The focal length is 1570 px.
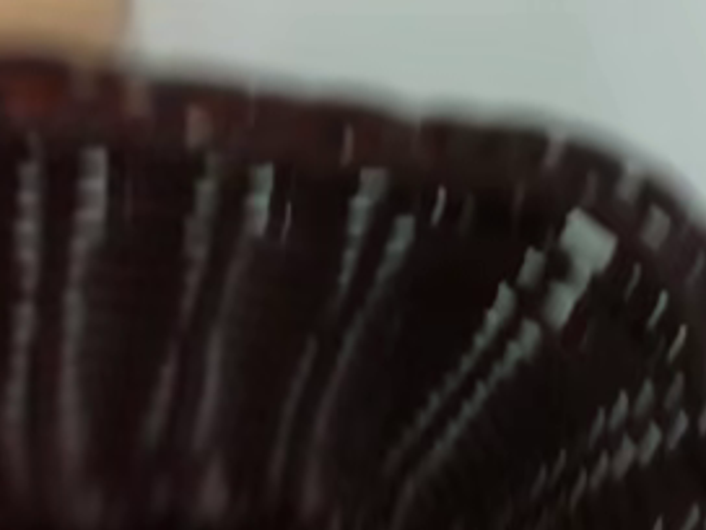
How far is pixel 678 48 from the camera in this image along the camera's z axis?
1.349 feet

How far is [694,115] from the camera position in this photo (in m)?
0.401

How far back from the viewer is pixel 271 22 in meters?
0.399

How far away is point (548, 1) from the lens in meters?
0.413

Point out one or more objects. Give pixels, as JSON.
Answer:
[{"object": "basket", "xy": [245, 526]}]

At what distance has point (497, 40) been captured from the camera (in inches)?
15.92
